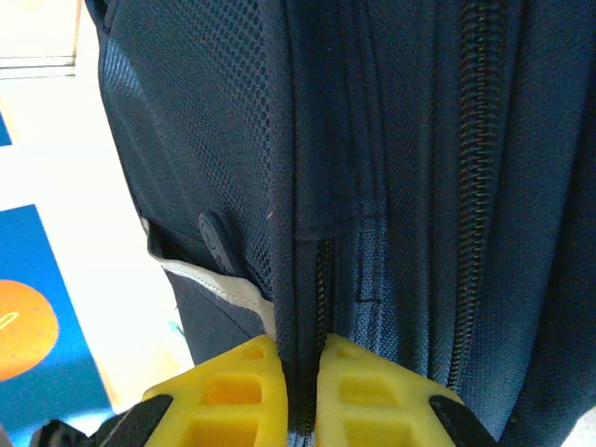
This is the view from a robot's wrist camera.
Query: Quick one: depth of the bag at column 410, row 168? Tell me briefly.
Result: 90 millimetres, roughly.
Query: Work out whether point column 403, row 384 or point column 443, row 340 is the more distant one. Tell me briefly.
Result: That would be point column 443, row 340.
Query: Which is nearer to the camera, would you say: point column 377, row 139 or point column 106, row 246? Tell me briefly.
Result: It's point column 377, row 139.
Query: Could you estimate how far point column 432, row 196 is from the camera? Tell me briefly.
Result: 91 millimetres from the camera.
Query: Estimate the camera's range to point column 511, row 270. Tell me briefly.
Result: The camera is 102 millimetres from point column 511, row 270.
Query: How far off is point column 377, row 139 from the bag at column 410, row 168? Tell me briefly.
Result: It's about 11 millimetres.
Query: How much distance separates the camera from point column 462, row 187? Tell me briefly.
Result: The depth is 88 millimetres.
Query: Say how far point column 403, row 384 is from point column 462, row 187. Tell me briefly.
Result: Roughly 48 millimetres.
